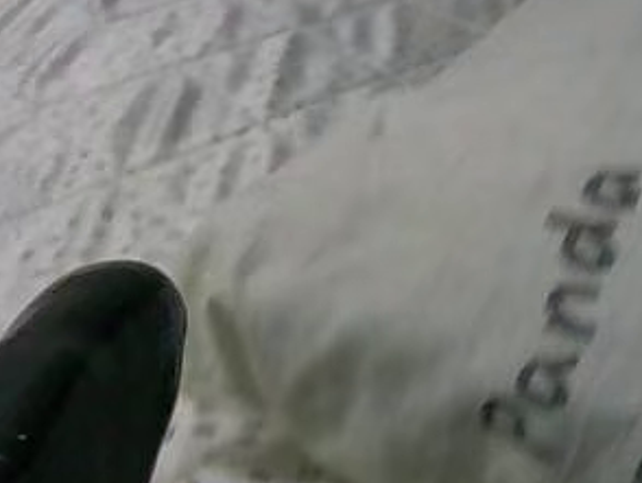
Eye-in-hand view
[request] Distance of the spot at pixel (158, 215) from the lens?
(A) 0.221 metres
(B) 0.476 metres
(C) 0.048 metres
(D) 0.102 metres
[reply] (B) 0.476 metres
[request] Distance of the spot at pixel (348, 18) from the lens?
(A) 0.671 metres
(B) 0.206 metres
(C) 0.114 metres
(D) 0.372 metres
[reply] (A) 0.671 metres
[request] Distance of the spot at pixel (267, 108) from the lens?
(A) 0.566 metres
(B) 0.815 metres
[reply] (A) 0.566 metres
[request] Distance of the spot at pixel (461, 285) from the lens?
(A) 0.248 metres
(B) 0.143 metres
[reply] (A) 0.248 metres
